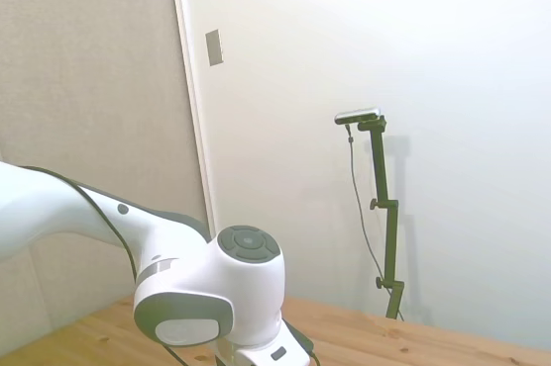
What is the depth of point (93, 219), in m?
0.46
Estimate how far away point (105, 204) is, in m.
0.46
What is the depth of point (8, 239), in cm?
35.2
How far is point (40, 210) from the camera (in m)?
0.38
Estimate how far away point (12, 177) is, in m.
0.36
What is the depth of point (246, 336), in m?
0.47
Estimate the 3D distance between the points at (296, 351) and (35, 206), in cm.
34.0
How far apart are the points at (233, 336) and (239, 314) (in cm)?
4.8
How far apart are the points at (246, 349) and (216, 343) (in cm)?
11.7
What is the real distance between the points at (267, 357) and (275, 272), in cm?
12.2
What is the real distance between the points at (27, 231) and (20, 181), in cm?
4.8
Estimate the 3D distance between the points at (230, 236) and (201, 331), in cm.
10.9
